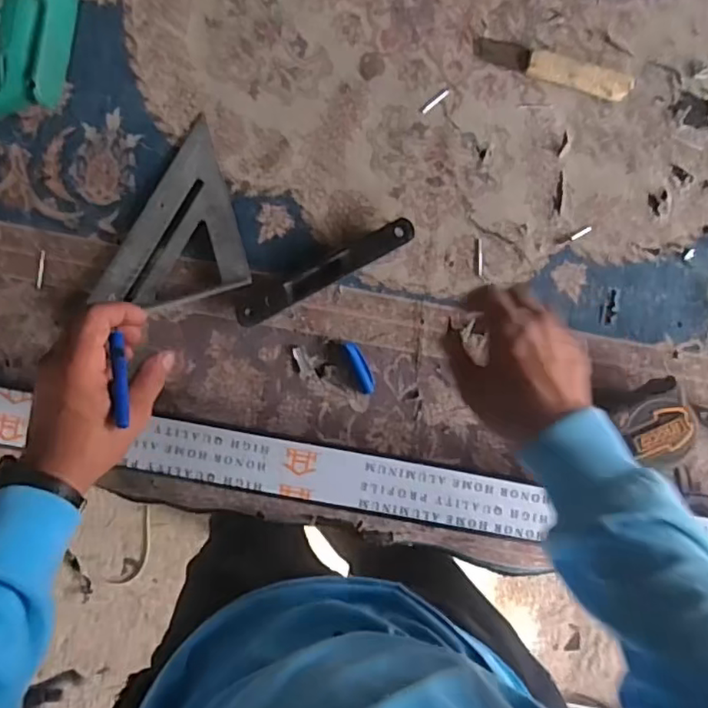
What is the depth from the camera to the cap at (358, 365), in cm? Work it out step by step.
Opposite edges: (349, 341), (370, 395)
Actual size across the view ≈ 5.7 cm
Apparent size = √((370 - 349)² + (395 - 341)²) = 58 px
Focal length ≈ 610 px
Distance from the camera = focal length × actual size / apparent size = 610 × 5.7 / 58 = 59.9 cm
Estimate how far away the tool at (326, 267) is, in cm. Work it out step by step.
Opposite edges: (236, 318), (412, 223)
Actual size across the view ≈ 19.8 cm
Apparent size = √((412 - 236)² + (318 - 223)²) = 200 px
Distance from the camera = focal length × actual size / apparent size = 610 × 19.8 / 200 = 60.4 cm
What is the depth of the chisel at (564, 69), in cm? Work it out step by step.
Opposite edges: (473, 44), (630, 91)
Actual size across the view ≈ 17.0 cm
Apparent size = √((630 - 473)² + (91 - 44)²) = 164 px
Distance from the camera = focal length × actual size / apparent size = 610 × 17.0 / 164 = 63.2 cm
